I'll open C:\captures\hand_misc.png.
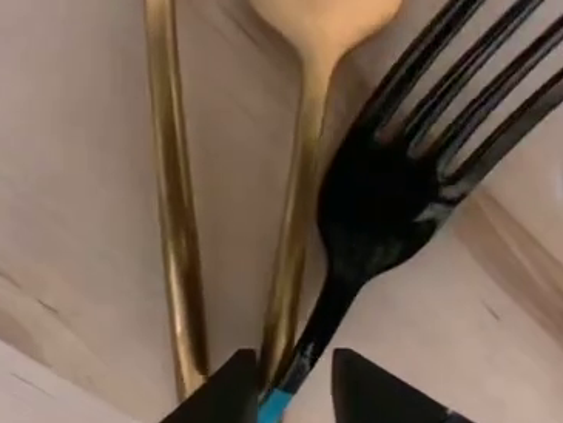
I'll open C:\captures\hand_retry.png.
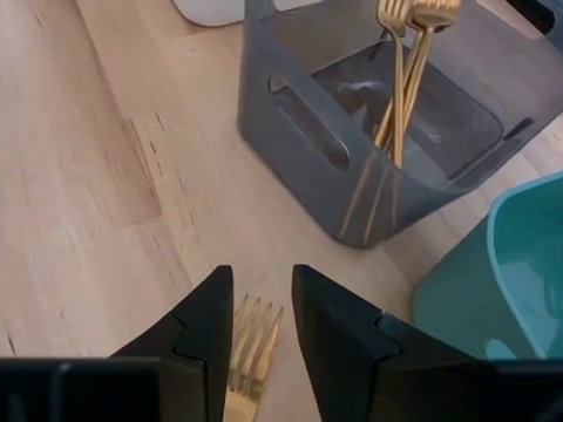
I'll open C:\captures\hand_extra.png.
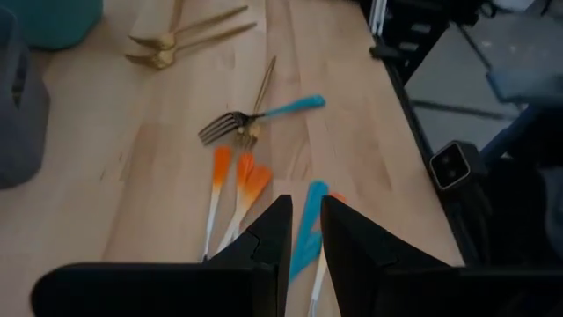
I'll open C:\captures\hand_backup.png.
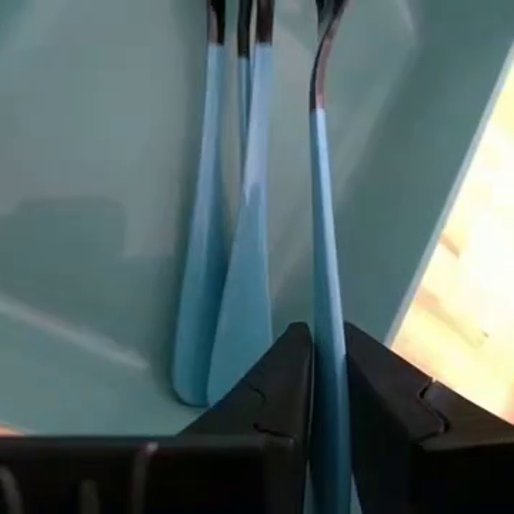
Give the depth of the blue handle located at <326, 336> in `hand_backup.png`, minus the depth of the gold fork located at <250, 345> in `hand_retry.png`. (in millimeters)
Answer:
-97mm
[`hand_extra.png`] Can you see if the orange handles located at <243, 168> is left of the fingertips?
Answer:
Yes
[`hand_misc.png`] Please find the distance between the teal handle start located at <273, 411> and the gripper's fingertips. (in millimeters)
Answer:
About 16mm
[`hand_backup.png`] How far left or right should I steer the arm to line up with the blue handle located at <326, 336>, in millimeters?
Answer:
2mm left
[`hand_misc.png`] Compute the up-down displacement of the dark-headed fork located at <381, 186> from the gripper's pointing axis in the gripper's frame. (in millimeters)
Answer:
39mm up
